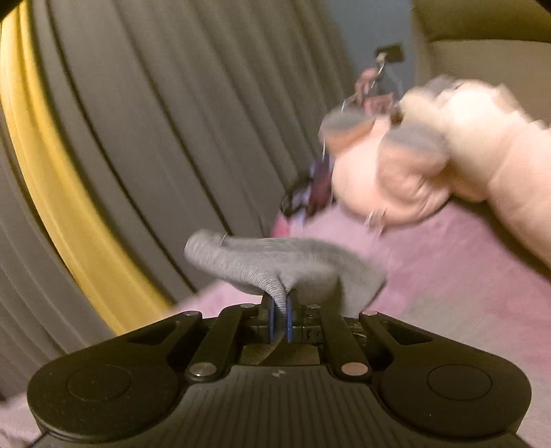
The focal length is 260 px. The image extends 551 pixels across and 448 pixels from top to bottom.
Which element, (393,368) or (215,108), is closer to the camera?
(393,368)

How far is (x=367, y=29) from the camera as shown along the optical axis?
3.011 feet

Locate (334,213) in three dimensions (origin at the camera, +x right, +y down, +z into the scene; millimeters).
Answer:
(103, -45, 495)

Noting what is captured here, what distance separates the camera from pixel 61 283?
0.74m

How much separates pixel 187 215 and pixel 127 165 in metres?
0.31

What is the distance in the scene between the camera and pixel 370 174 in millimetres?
379

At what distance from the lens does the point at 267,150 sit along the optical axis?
3.537 ft

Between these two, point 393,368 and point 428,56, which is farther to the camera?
point 428,56

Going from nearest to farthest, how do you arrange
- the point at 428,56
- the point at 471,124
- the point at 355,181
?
the point at 471,124 → the point at 355,181 → the point at 428,56

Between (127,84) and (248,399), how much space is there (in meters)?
1.07

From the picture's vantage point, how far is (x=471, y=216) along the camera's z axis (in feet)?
1.03

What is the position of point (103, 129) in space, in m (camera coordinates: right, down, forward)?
(-0.648, -0.390, 0.729)

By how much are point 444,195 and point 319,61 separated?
109.2cm

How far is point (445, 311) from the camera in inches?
9.00

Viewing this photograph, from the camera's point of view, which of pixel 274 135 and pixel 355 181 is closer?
pixel 355 181

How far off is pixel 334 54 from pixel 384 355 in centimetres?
144.2

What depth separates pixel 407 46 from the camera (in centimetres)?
82.0

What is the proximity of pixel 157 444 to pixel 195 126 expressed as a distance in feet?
3.36

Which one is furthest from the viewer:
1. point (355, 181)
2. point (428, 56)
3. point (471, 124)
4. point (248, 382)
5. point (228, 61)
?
point (228, 61)

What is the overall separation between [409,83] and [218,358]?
50.12 inches

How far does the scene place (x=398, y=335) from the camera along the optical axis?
0.244ft

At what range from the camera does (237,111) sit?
3.171 ft

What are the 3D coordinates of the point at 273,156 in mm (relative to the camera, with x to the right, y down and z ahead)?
(-31, -349, 1096)
